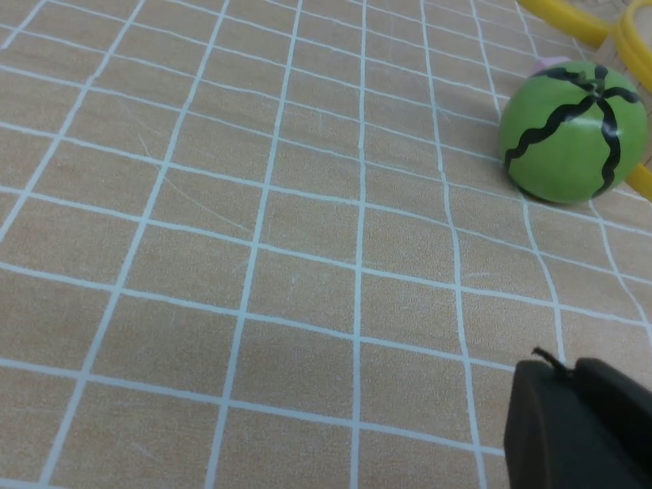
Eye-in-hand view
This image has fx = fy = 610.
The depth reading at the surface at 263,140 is 32.1 centimeters.
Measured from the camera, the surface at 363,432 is 22.1 centimeters away.
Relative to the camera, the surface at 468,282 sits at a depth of 29.0 centimeters.
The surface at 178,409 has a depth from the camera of 20.8 centimeters.
